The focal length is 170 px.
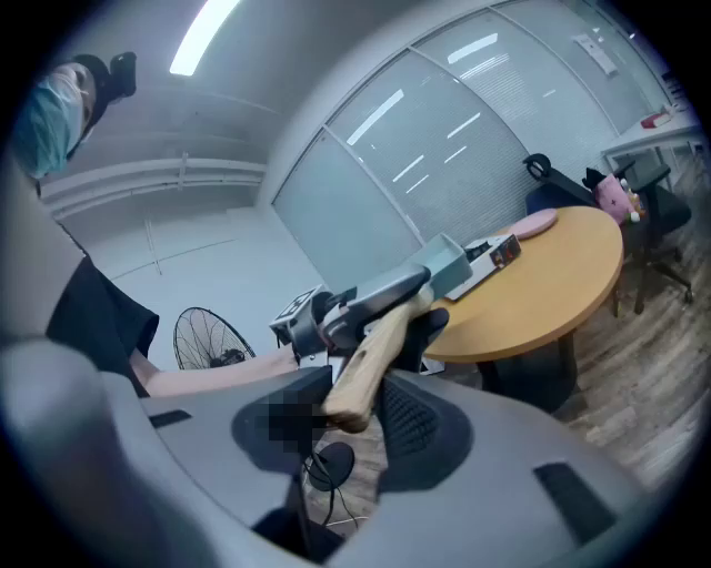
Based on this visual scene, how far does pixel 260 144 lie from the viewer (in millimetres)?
1588

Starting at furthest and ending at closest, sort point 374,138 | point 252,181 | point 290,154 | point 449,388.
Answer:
point 252,181
point 290,154
point 374,138
point 449,388

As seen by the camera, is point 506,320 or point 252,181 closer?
point 506,320

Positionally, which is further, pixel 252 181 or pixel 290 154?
pixel 252 181

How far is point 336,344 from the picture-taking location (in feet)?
0.498

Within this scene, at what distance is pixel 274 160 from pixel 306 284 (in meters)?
1.532

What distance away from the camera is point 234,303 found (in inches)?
49.86

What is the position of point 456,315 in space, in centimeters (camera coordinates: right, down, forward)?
(29.2, 9.7, 44.8)

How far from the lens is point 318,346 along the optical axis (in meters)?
0.147

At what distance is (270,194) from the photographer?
178.2 cm

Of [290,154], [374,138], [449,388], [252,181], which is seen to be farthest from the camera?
[252,181]

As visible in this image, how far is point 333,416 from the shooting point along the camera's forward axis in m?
0.080

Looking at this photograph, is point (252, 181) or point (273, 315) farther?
point (252, 181)

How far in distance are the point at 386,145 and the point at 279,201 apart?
1344 millimetres

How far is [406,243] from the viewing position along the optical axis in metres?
1.350

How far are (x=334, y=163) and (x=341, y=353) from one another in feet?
5.556

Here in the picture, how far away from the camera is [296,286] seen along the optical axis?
66.30 inches

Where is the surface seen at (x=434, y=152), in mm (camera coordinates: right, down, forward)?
(578, -965, 990)

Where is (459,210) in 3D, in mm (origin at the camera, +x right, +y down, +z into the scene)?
(762, -540, 1077)

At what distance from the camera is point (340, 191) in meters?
1.437

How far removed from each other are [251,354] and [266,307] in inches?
24.11

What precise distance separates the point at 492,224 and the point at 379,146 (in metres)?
1.071

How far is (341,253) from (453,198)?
3.633 ft
